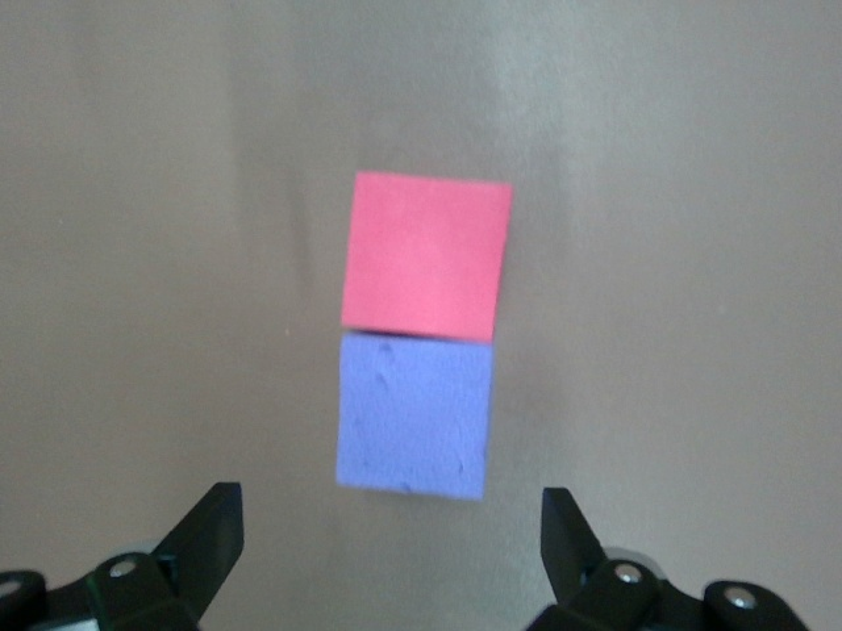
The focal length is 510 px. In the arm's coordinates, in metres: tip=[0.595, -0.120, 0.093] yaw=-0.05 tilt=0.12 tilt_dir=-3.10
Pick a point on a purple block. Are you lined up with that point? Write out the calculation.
Purple block: at (413, 416)
Spot straight below the gripper: (410, 470)
Gap right in the image ≈ 0.002 m
Gap up in the image ≈ 0.022 m
Image right, in the arm's axes = (cos(yaw), sin(yaw)) = (cos(-0.05), sin(-0.05)) = (0.999, -0.050)
Image up, in the arm's axes = (-sin(yaw), cos(yaw)) = (0.050, 0.999)
Move = gap right * image right + gap up * image up = 0.002 * (0.999, -0.050) + 0.022 * (0.050, 0.999) = (0.003, 0.022) m
Target = tip + move = (0.595, -0.120) + (0.003, 0.022) = (0.598, -0.098) m
Distance to move = sqrt(0.003^2 + 0.022^2) = 0.022 m
Lined up (within 0.02 m)? 0.022 >= 0.02, so no
